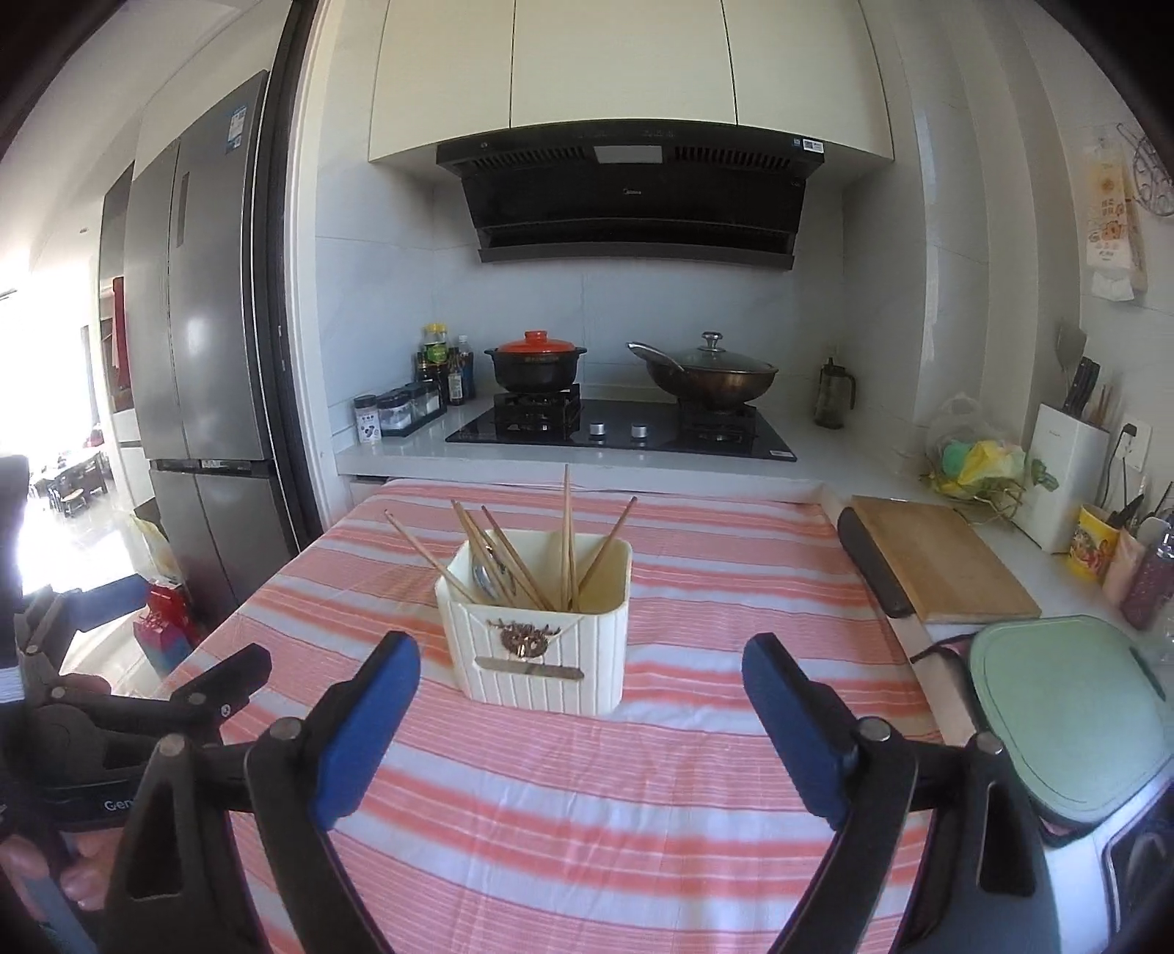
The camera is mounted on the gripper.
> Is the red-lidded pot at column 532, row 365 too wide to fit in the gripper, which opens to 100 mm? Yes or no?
Yes
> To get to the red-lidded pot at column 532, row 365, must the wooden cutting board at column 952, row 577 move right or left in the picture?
Left
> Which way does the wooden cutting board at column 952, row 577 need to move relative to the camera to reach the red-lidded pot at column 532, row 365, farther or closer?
Farther
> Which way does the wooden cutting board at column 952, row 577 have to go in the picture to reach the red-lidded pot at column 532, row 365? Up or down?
Up
